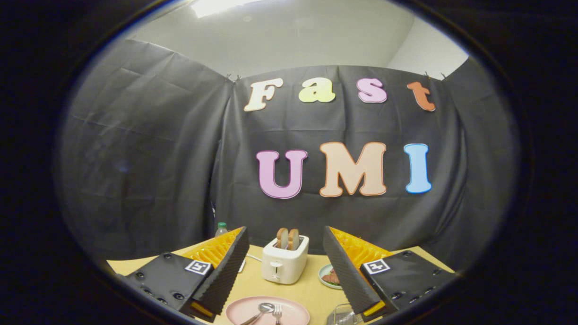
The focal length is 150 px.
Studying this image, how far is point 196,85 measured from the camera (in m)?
0.85

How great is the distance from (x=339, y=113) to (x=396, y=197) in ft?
1.99

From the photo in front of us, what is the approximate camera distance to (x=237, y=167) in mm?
915

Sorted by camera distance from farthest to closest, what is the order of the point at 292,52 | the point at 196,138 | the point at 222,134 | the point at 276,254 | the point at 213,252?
the point at 292,52
the point at 222,134
the point at 196,138
the point at 276,254
the point at 213,252

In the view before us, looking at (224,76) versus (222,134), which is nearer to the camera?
(222,134)

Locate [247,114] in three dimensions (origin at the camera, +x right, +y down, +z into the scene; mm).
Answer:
(-291, -387, 1011)

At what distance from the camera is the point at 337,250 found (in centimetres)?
9.8

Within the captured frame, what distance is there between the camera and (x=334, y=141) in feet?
2.58

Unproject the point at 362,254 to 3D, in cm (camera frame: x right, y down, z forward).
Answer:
(5.3, 7.5, 8.3)

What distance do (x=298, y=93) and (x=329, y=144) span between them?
0.45 m

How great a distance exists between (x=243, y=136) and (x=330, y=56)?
43.77 inches

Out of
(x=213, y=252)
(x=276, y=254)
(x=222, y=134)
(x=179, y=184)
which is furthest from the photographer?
(x=222, y=134)

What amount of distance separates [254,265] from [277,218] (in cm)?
34.7

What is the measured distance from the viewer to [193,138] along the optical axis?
838mm

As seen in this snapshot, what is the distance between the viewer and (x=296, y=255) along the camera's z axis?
1.235ft

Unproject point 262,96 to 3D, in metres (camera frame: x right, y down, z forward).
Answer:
(-0.192, -0.540, 1.000)

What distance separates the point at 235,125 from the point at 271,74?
0.56m

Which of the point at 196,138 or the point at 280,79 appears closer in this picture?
the point at 196,138

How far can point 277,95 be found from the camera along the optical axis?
965mm

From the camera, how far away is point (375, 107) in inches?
29.27

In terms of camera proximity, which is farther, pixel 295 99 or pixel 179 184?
pixel 295 99

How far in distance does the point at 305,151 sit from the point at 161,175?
0.83m

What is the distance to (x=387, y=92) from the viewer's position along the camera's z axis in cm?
72.8
